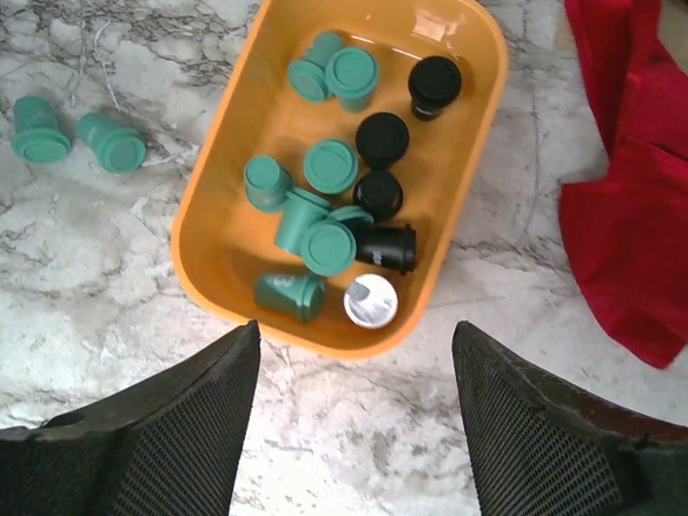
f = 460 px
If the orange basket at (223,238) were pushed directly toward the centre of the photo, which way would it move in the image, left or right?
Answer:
right
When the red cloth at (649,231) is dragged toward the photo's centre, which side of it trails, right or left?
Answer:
right
